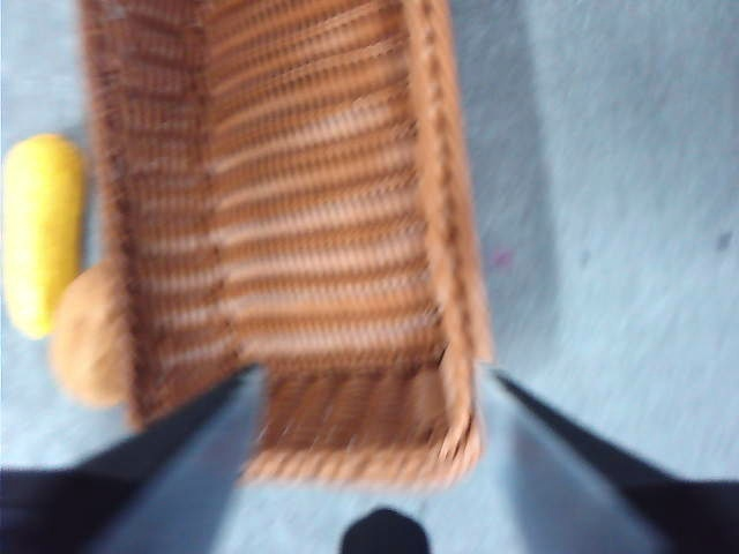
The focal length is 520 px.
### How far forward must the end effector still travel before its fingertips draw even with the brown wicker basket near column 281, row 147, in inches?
7.1 in

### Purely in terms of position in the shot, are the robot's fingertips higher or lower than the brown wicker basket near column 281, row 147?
lower

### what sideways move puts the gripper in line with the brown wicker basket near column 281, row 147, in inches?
2.1 in left

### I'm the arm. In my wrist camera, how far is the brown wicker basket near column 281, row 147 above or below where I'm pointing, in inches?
1.4 in up

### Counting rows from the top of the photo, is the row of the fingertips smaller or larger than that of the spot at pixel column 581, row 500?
smaller

